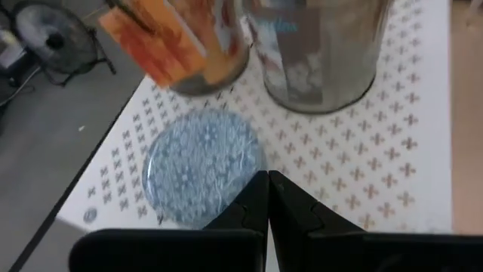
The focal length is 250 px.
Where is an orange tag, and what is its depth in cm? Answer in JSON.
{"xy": [168, 52], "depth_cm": 14.2}
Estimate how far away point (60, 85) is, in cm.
205.1
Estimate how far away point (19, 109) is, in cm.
203.8
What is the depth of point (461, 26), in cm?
35.3
